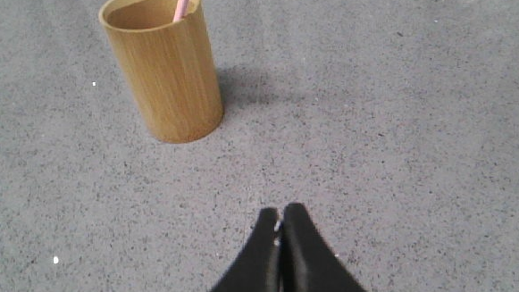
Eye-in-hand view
Give the distance from the end effector fingertips to the wooden cup @ (x=163, y=55).
0.268 metres
